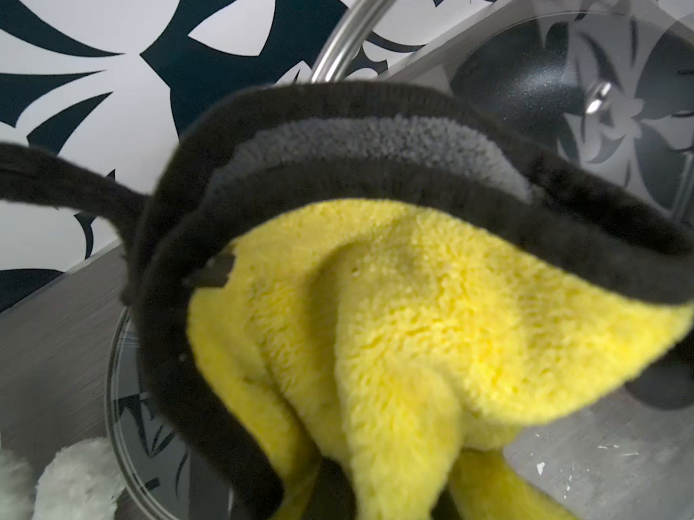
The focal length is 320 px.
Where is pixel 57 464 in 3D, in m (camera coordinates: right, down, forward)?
(-0.270, 0.179, 0.328)

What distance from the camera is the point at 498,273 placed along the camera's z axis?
54 millimetres

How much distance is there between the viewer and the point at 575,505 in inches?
11.86

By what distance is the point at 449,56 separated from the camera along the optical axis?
495 mm

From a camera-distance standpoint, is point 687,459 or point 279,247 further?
point 687,459

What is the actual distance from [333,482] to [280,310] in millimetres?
35

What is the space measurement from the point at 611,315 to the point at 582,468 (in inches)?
14.86

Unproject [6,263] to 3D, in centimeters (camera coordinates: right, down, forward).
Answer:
(-46.2, 0.3, 47.2)

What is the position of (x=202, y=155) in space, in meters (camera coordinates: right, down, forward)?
(-0.028, -0.020, 0.065)

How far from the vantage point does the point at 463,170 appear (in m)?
0.057

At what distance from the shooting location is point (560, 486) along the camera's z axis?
0.308m

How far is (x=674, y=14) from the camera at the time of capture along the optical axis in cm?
43.9

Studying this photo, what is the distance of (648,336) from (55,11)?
469 millimetres

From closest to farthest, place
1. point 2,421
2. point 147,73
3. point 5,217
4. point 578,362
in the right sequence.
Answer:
point 578,362, point 147,73, point 5,217, point 2,421

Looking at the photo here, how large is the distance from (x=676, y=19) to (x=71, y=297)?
1.023 meters

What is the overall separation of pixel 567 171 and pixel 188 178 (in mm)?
75

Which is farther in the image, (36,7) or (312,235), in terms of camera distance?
(36,7)

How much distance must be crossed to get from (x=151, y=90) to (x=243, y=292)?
1.438ft

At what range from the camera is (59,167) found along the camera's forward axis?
0.071m

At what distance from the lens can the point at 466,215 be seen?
2.16 inches

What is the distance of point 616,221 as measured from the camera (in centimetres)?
5.6

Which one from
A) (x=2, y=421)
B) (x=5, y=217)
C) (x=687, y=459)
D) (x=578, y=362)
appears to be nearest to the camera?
(x=578, y=362)

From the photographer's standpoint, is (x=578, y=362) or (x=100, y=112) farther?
(x=100, y=112)
